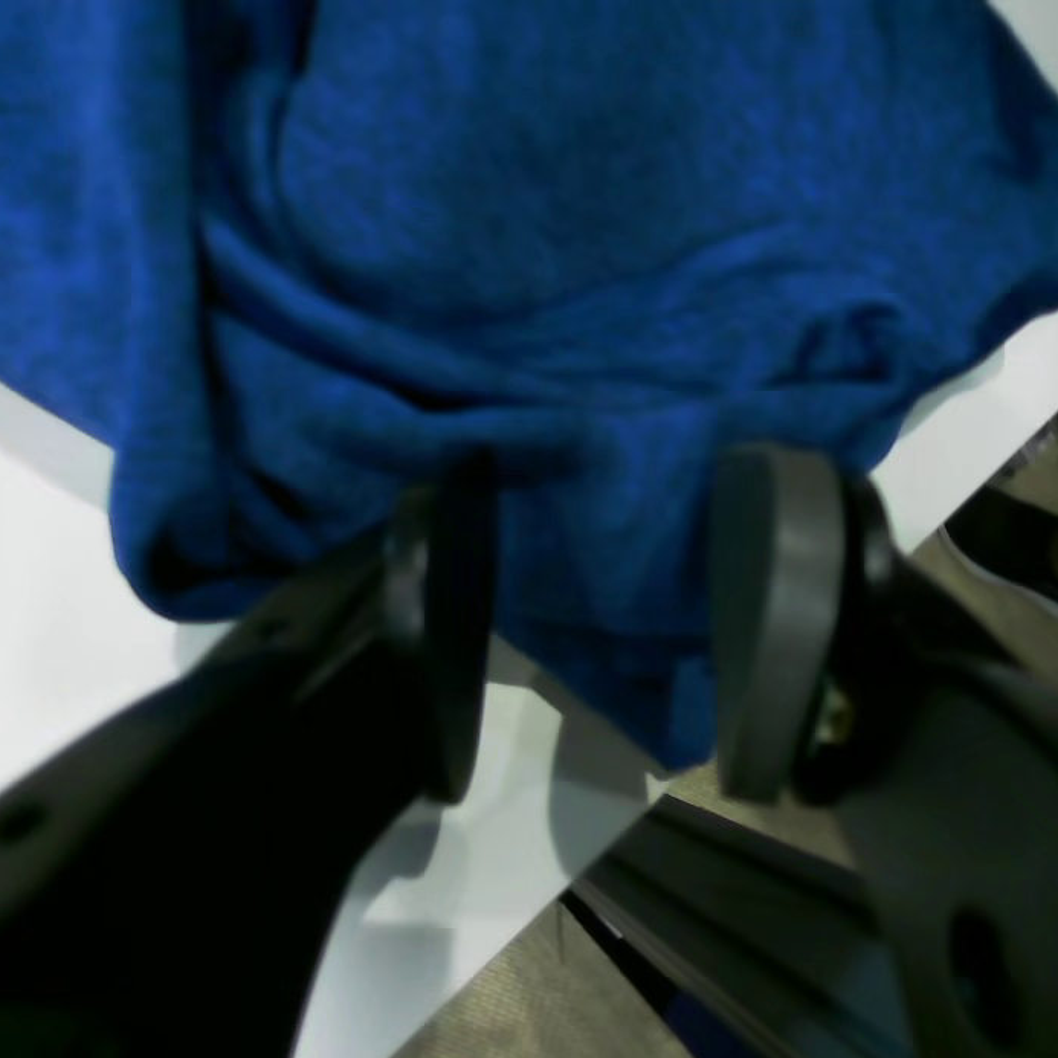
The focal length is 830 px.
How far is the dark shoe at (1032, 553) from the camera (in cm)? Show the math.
Real size ≈ 11.4 cm
Edges: (1015, 588), (1053, 515)
Size in the image = √((1053 − 1015)² + (588 − 515)²) = 82 px
Depth = focal length × real size ÷ size in the image = 830 × 11.4 ÷ 82 = 115.4 cm
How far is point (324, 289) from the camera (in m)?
0.148
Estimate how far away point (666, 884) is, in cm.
34.1
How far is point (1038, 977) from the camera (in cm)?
6.3
